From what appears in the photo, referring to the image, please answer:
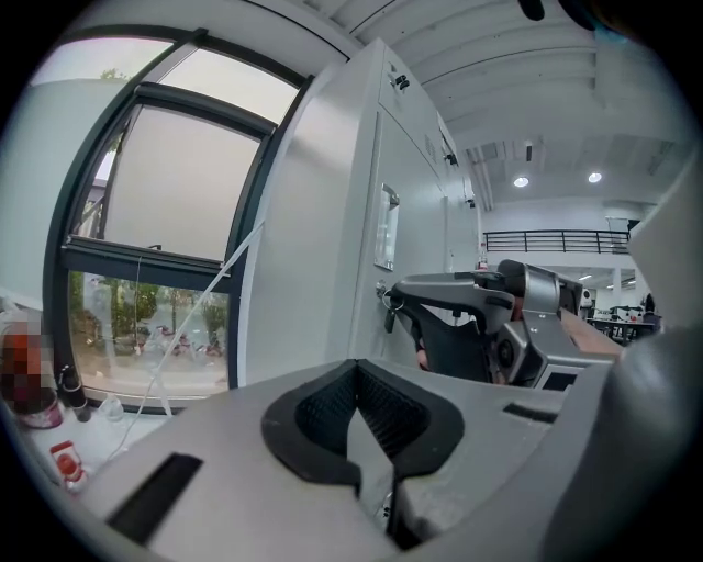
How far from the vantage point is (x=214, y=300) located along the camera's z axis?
720mm

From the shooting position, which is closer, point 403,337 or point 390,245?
point 390,245

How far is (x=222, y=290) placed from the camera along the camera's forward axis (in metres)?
0.60

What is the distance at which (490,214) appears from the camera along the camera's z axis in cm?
506.1

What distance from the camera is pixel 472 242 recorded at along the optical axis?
734mm

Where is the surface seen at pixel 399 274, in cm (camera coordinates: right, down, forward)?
(6.5, -0.8, 23.1)

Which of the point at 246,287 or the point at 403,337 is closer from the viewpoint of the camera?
the point at 403,337

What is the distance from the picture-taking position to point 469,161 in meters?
3.60

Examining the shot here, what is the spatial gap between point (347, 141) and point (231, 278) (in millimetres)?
708

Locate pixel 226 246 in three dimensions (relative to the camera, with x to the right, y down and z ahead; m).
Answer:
(-0.592, -0.162, 0.658)

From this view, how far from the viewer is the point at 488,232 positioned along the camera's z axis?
513.5 cm

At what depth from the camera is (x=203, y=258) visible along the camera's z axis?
1.832 ft

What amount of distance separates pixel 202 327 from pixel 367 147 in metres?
1.17

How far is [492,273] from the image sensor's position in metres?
0.12

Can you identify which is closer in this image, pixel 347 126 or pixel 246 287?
pixel 347 126

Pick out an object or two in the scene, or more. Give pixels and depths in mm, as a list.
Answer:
- key [389, 316]: 190 mm

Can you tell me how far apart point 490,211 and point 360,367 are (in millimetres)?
7754

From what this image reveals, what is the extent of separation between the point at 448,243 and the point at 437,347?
366mm
